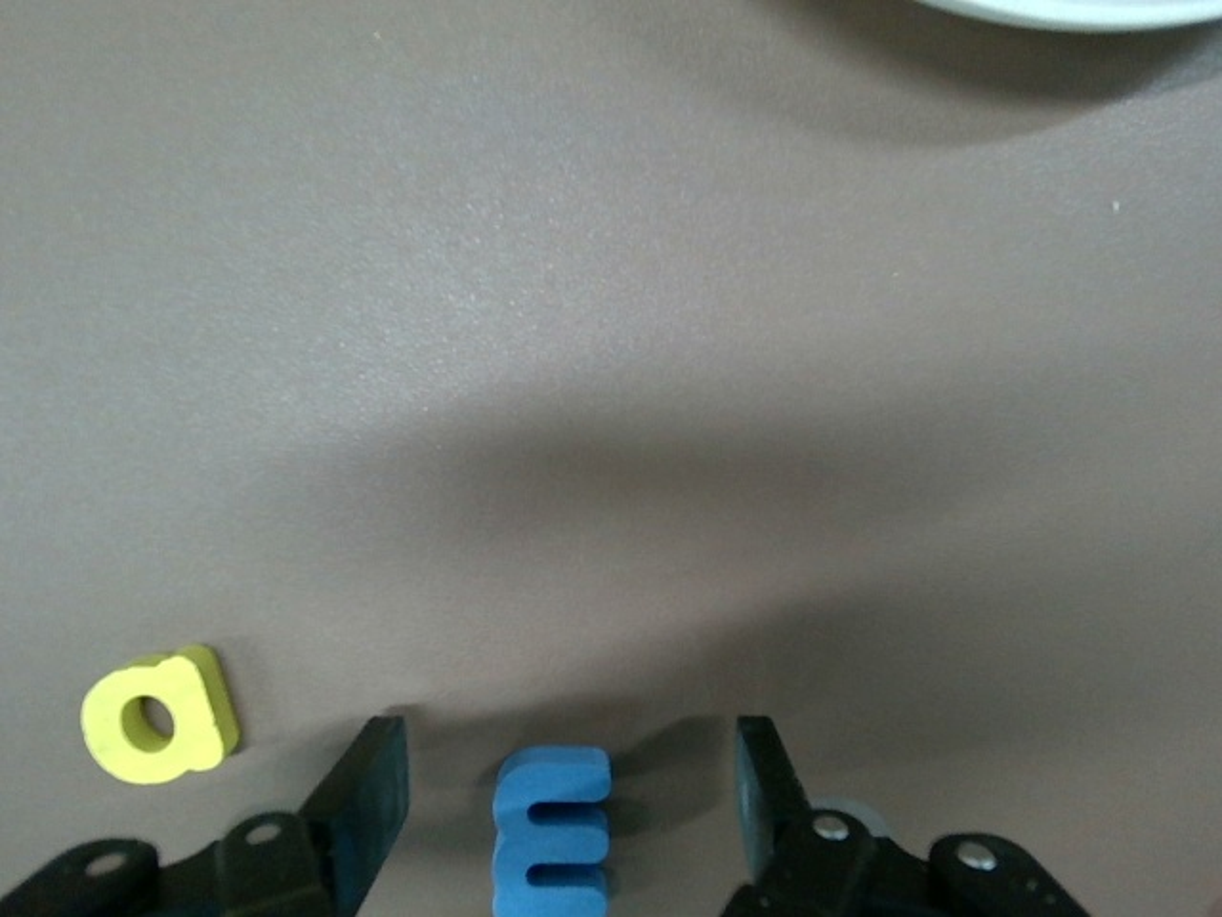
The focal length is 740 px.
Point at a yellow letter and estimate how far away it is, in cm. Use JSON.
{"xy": [184, 679], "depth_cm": 14.7}
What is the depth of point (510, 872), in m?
0.156
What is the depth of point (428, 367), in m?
0.151
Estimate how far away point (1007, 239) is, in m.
0.154
